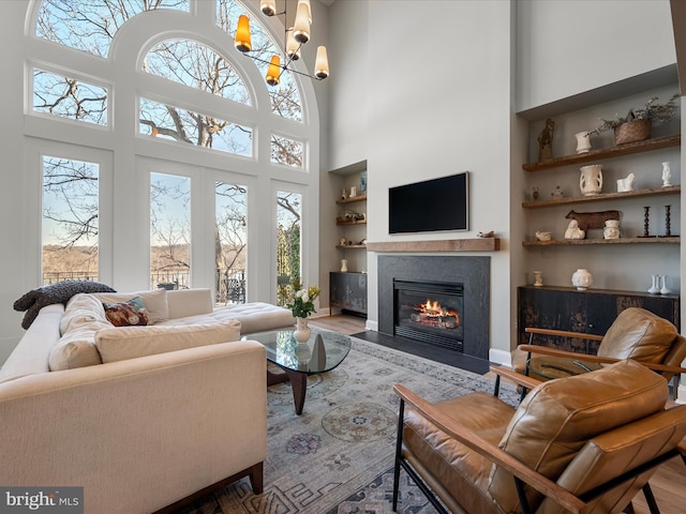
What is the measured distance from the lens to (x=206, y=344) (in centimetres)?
155

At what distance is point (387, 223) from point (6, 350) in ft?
15.2

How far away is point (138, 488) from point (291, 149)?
5401 millimetres

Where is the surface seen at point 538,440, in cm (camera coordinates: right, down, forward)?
(52, 49, 84)

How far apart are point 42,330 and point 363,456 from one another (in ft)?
6.30

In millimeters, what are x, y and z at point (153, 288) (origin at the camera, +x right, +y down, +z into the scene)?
(-2579, 431, 4293)

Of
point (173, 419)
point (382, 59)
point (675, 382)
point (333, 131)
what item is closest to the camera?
point (173, 419)

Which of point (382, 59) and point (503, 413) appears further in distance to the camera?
point (382, 59)

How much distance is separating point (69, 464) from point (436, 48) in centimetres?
498

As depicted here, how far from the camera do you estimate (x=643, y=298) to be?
8.93ft

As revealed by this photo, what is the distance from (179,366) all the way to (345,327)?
13.0 ft

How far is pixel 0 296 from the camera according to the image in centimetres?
328

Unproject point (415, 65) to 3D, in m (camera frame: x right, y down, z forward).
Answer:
(0.99, -2.61, 4.29)

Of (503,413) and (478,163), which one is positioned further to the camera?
(478,163)

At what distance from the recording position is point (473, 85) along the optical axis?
3.70 meters

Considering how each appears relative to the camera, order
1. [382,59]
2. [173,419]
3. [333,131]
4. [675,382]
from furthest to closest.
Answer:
[333,131] > [382,59] > [675,382] > [173,419]

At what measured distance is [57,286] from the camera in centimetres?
290

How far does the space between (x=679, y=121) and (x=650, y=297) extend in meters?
1.68

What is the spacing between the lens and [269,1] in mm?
2572

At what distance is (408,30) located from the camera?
14.3ft

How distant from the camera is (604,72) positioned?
2.96 meters

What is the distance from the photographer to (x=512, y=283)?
3.43 m

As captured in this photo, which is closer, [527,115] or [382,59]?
[527,115]
